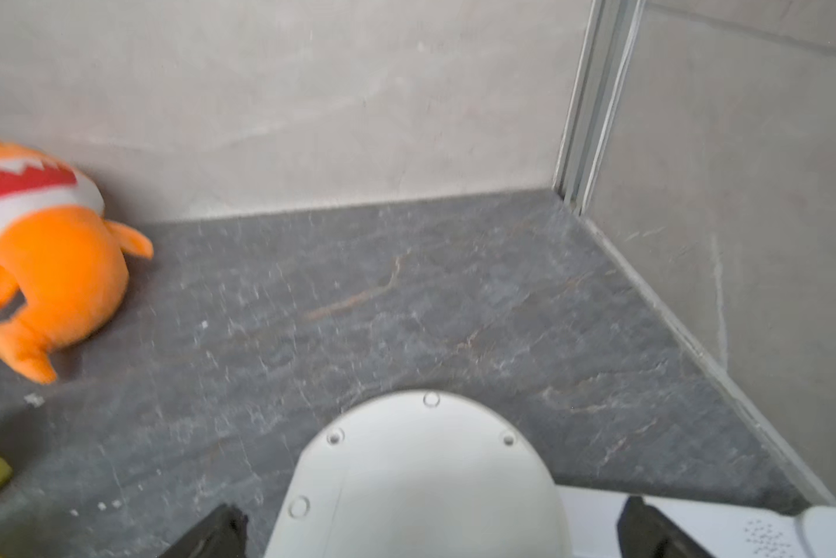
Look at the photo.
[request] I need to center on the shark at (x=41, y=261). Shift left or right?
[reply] left
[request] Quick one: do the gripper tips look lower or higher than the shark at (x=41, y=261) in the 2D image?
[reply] lower
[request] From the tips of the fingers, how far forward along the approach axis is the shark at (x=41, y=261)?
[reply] 8 inches
